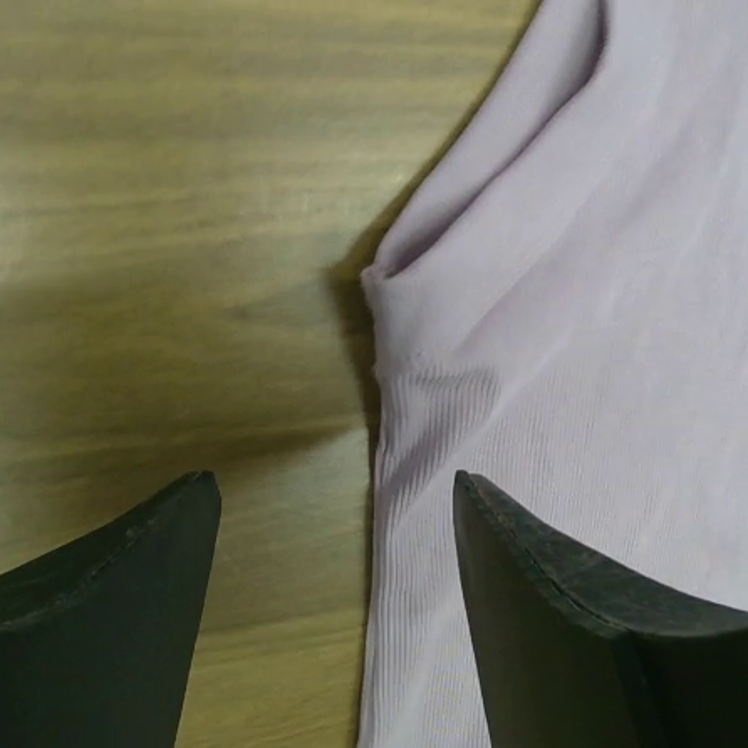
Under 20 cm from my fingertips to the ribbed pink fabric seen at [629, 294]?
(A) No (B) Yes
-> (B)
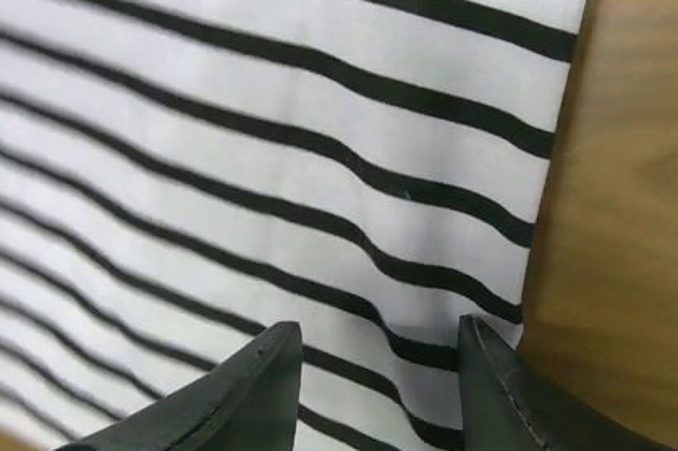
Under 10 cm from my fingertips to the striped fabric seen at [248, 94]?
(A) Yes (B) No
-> (A)
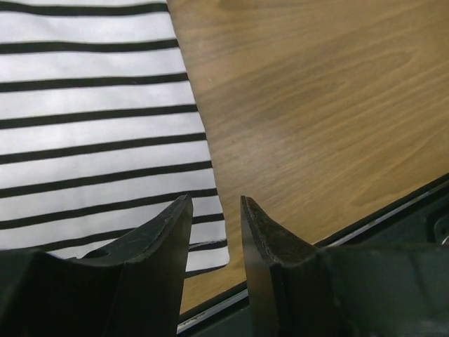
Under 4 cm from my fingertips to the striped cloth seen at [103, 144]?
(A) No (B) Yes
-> (A)
